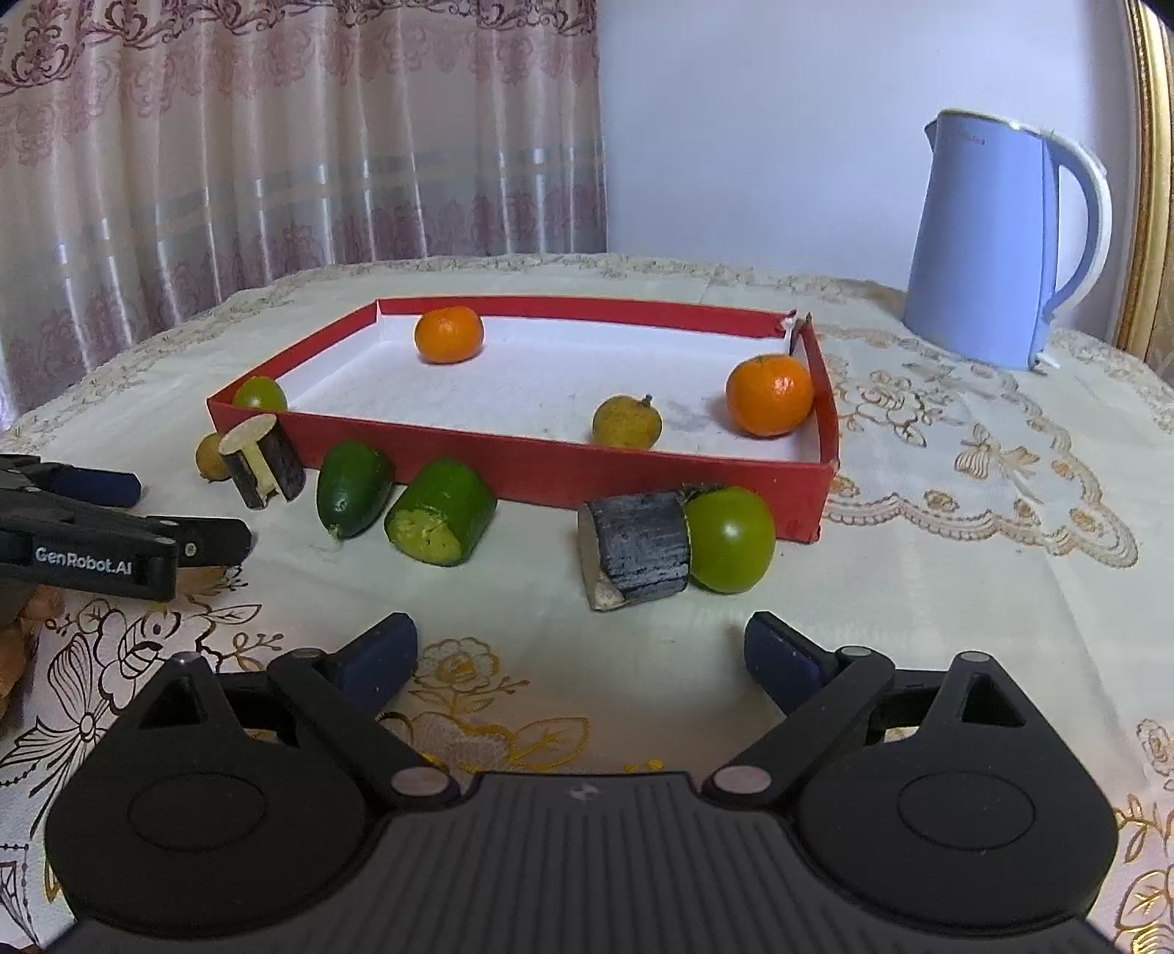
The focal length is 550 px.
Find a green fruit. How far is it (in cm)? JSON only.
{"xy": [731, 525], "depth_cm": 16.9}
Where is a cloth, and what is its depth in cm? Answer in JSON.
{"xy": [1000, 514], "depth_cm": 20.9}
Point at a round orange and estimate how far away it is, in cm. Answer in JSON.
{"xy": [768, 389], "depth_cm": 24.8}
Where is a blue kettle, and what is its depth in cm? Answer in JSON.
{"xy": [984, 296], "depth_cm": 36.6}
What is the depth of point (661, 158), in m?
1.146
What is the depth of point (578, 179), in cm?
127.5
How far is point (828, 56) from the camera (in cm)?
76.5
